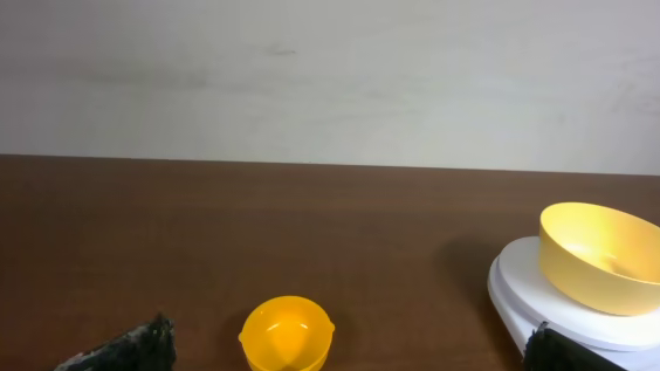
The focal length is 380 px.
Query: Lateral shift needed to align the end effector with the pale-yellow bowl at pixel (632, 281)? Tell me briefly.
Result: Around 0.202 m to the right.
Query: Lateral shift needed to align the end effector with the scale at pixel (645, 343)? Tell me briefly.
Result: Around 0.222 m to the right.
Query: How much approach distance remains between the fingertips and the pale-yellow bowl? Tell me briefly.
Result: Approximately 0.154 m.
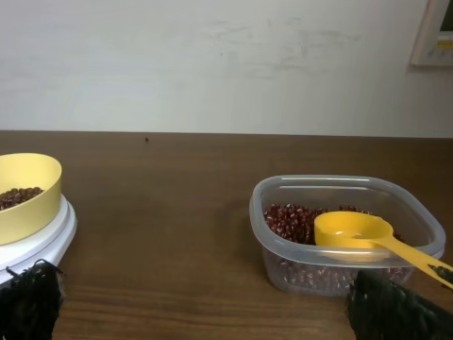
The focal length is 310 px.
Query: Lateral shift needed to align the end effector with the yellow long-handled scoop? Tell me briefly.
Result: Around 0.126 m to the right.
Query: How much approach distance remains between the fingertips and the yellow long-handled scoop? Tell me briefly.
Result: Approximately 0.158 m.
